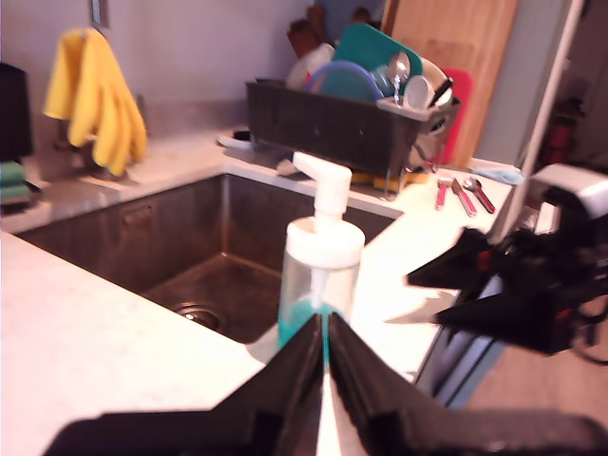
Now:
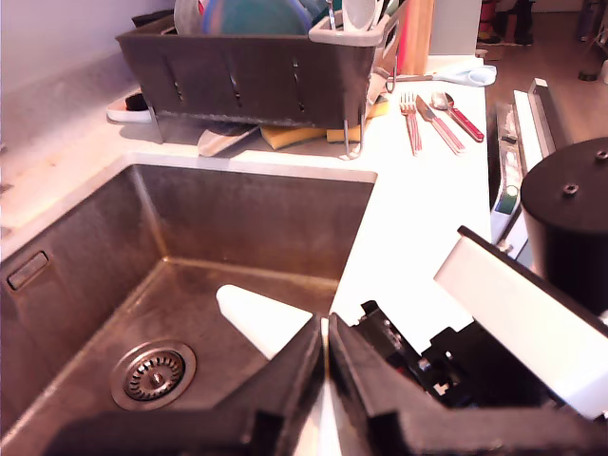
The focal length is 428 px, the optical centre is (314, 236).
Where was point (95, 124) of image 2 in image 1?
[206, 143]
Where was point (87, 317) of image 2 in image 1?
[158, 270]
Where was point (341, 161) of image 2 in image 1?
[379, 200]
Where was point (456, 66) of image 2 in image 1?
[495, 168]
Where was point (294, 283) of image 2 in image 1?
hidden
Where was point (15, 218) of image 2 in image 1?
[142, 179]
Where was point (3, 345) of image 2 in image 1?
[102, 259]
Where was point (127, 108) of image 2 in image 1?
[234, 137]
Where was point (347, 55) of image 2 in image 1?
[400, 122]
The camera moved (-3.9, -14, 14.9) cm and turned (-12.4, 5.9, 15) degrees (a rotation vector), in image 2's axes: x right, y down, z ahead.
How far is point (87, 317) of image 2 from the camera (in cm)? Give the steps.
In image 1: (158, 270)
Lens distortion: small
Without the rotation = (158, 270) rotated by (12.4, -5.9, -15) degrees = (110, 224)
Shift in y = 224 - 317 = -93 px
Pixels from centre = 224 - 236 = -12 px
Depth = (focal length · move down - pixels from centre · move ahead) / shift = (428 · (-14) - (-12) · 14.9) / (-93) = (-5992 - (-178.8)) / (-93) = -5813.2 / (-93) = 62.5 cm
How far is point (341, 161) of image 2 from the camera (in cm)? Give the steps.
In image 1: (379, 200)
Lens distortion: small
Without the rotation = (379, 200) rotated by (12.4, -5.9, -15) degrees = (312, 95)
Shift in y = 95 - 161 = -66 px
Pixels from centre = 95 - 236 = -141 px
Depth = (focal length · move down - pixels from centre · move ahead) / shift = (428 · (-14) - (-141) · 14.9) / (-66) = (-5992 - (-2100.9)) / (-66) = -3891.1 / (-66) = 59.0 cm
